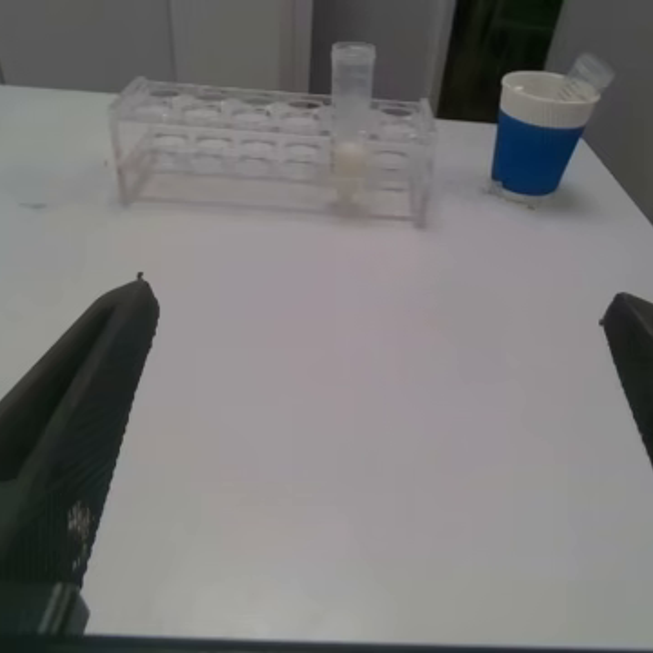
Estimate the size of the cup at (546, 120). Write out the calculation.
Physical size ≈ 10.8 cm
Opposite edges: (534, 204), (553, 73)
Apparent size = √((553 − 534)² + (204 − 73)²) = 132 px
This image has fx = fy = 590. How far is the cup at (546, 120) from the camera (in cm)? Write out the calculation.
Distance = focal length × physical size / apparent size = 590 × 10.8 / 132 = 48.3 cm
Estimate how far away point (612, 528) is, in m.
0.26
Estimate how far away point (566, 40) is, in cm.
138.7
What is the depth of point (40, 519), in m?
0.07
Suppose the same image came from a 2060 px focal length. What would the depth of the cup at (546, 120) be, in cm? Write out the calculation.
Distance = focal length × physical size / apparent size = 2060 × 10.8 / 132 = 168.5 cm
